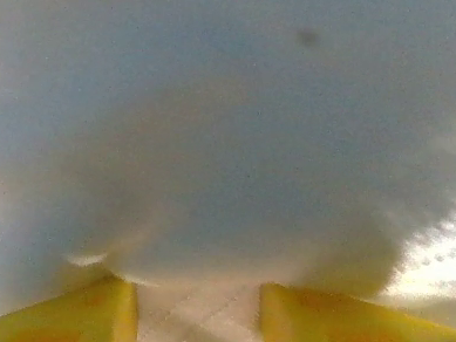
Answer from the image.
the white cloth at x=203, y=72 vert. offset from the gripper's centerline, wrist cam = 0.049 metres up.
